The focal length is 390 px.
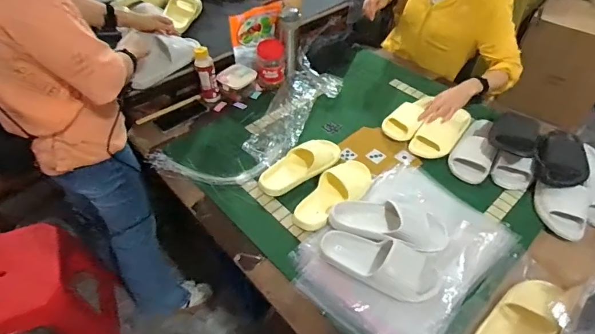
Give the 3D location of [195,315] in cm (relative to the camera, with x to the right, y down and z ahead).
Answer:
(-34.8, 50.8, 132.8)

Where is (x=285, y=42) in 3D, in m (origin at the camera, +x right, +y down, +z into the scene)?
(-0.039, -0.394, 1.228)

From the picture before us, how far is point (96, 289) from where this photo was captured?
125.4cm

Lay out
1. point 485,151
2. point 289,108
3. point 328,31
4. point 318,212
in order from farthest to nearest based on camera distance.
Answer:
point 328,31 > point 289,108 > point 485,151 > point 318,212

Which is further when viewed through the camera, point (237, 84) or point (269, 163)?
point (237, 84)

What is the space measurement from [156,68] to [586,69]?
1787mm

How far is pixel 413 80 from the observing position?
1253 millimetres

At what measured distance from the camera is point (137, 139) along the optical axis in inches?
43.88

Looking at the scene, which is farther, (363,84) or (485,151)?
(363,84)

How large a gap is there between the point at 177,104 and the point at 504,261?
3.118ft

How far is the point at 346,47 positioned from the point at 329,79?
17.3cm

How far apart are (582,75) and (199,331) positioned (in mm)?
1904

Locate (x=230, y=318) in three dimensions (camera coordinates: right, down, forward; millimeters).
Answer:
(-224, 511, 1310)

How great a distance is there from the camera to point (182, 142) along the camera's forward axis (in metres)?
1.099

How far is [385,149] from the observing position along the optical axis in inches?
42.60

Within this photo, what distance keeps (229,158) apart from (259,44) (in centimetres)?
38.8

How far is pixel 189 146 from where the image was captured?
43.34 inches

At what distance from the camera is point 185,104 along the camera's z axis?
1.176 meters

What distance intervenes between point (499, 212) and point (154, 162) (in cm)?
86.5

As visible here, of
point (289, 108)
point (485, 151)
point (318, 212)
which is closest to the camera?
point (318, 212)

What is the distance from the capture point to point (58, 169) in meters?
0.873

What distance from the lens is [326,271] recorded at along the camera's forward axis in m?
0.794

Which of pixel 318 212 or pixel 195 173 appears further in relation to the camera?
pixel 195 173
